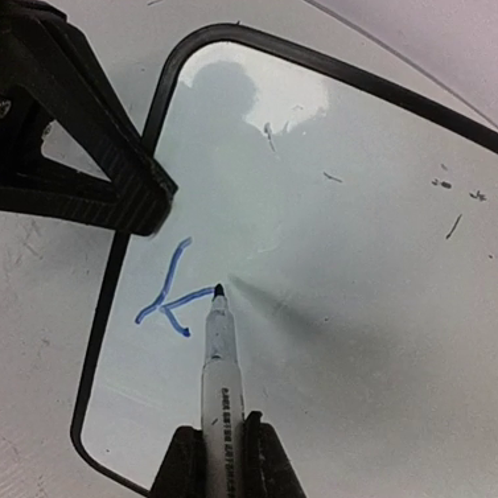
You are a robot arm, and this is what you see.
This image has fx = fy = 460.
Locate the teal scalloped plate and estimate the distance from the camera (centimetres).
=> There isn't a teal scalloped plate in this view.
For the fingers to point straight at the white marker at (221, 389), how much horizontal and vertical travel is needed?
=> Shift it 0.2 cm left and 1.0 cm up.
